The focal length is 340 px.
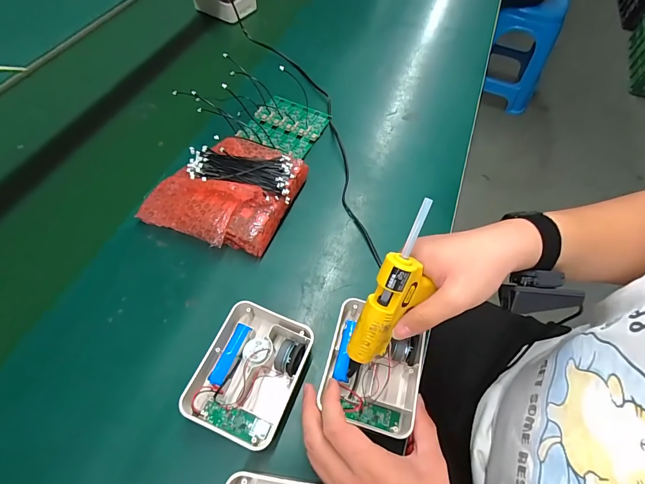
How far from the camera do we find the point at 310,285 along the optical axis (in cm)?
45.4

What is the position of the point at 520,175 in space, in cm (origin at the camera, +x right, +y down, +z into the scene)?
(110.1, -36.8, 191.1)

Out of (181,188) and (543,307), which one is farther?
(181,188)

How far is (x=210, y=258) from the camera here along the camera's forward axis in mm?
461

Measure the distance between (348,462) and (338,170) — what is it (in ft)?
1.311

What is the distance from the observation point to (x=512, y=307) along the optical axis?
0.337 m

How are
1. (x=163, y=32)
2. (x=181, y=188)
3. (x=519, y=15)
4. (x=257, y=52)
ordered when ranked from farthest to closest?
(x=519, y=15) → (x=163, y=32) → (x=257, y=52) → (x=181, y=188)

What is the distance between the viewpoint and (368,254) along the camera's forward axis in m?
0.482

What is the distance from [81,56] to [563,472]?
4.473 feet

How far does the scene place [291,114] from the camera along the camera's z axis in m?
0.618

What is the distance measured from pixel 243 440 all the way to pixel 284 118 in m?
0.485

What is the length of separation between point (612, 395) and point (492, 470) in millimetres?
174

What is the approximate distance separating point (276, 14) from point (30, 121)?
91.8 cm

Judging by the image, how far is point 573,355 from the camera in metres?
0.337

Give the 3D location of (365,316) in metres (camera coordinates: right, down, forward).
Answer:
(0.041, 0.071, 0.327)

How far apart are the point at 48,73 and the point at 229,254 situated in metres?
0.980

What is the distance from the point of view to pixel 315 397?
354mm

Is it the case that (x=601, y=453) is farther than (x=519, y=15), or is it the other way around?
(x=519, y=15)

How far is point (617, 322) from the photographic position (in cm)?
29.3

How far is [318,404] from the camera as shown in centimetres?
34.5

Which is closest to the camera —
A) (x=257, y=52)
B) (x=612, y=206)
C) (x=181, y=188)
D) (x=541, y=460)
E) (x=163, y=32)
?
(x=541, y=460)

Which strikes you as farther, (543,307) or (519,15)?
(519,15)

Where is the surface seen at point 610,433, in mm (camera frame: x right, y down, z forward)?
(222, 148, 266)
